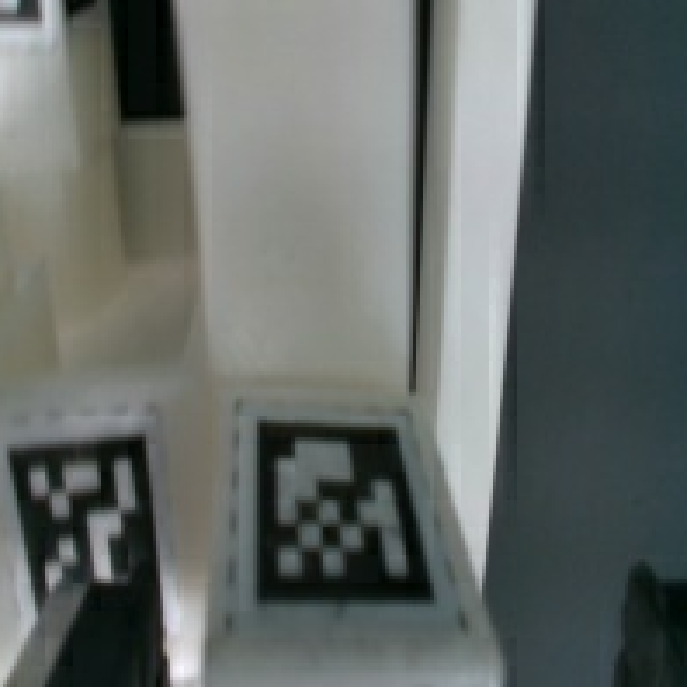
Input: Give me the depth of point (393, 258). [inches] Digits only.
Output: 3.3
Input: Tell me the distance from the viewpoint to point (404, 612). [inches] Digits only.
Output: 2.5
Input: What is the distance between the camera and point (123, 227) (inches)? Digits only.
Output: 6.6
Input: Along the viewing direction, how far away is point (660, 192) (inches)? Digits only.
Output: 7.6
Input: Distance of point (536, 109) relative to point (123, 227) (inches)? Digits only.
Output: 5.3
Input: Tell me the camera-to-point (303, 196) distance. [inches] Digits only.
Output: 3.1
